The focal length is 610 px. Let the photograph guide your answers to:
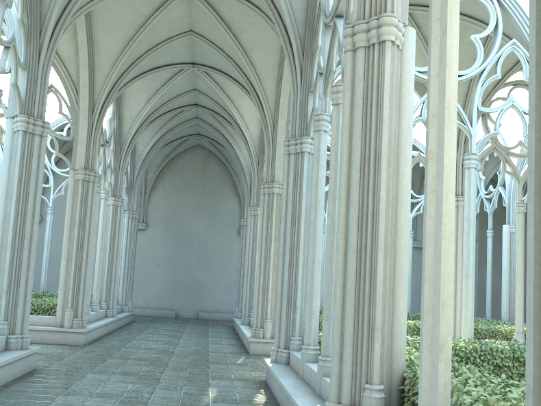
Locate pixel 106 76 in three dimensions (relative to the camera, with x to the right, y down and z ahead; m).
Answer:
(-3.89, -2.99, 14.37)

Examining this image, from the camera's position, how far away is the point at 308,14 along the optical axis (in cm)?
1021

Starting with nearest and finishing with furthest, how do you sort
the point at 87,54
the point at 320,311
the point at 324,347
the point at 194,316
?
the point at 324,347 → the point at 87,54 → the point at 320,311 → the point at 194,316

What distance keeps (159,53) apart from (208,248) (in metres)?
12.9

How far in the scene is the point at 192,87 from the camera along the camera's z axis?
64.0ft

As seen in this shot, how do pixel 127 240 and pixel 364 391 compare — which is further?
pixel 127 240

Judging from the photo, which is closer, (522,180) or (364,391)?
(364,391)

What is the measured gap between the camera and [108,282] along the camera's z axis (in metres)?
18.5

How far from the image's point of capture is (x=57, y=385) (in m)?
8.54

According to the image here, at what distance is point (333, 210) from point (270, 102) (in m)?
8.01

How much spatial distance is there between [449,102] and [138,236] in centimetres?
2407

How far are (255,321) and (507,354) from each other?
259 inches

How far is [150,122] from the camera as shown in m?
20.2

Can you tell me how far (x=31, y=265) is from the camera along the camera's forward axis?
9.65 metres

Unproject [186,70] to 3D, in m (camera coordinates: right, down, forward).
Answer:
(-2.44, -3.84, 17.67)

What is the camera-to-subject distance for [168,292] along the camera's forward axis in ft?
87.6

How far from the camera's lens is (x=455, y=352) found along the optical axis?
905 cm

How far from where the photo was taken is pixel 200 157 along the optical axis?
2766 cm

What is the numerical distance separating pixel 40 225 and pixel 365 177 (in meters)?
23.8

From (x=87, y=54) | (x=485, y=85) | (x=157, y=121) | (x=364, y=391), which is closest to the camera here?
(x=364, y=391)

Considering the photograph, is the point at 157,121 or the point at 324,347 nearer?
the point at 324,347

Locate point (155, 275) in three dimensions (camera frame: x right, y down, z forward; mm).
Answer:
(-5124, 3208, 26747)

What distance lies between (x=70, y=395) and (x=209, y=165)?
20.2m
